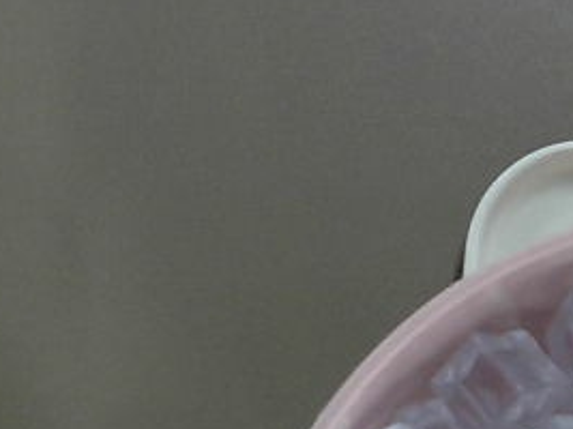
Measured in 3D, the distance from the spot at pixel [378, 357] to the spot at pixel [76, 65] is 171 millimeters.
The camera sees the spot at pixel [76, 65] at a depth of 326 millimeters.
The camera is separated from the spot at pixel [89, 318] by 316 millimeters.
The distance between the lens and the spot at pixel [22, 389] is 317 millimeters.
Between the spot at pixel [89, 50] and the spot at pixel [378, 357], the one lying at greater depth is the spot at pixel [89, 50].
